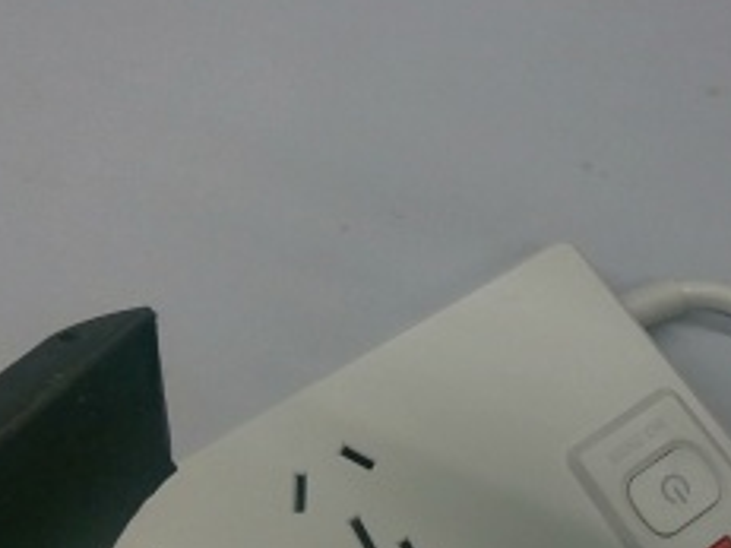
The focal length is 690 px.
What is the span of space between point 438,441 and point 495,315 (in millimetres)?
32

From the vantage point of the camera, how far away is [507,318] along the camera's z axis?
156 mm

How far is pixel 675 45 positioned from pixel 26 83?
215 millimetres

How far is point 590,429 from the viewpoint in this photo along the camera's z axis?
0.467 ft

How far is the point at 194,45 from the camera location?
24.0cm

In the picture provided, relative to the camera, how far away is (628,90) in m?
0.213

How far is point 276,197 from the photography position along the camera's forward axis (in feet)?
0.683

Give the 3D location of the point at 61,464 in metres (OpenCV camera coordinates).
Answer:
(-0.031, 0.019, 0.073)

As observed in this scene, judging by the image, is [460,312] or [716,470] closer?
[716,470]

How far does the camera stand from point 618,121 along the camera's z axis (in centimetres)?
20.8

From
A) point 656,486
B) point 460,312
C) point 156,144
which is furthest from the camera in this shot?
point 156,144

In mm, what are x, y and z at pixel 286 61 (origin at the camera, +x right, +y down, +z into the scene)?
(-25, -70, 232)

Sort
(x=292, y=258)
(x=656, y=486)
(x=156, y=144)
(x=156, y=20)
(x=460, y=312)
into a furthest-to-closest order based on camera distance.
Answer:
(x=156, y=20), (x=156, y=144), (x=292, y=258), (x=460, y=312), (x=656, y=486)

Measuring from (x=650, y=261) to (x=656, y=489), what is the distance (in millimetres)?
74

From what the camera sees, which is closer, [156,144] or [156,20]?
[156,144]

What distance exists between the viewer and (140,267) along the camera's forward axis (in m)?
0.202

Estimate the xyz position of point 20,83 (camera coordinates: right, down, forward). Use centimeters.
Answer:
(-11.2, -6.2, 23.9)

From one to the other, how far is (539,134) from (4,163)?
0.543 ft

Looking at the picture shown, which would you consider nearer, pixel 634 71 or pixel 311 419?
pixel 311 419

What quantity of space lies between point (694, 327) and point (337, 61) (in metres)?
0.140

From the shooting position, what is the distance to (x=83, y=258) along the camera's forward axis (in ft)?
0.674

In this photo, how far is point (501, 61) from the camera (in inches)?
8.81

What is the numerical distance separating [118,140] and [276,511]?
13.5cm
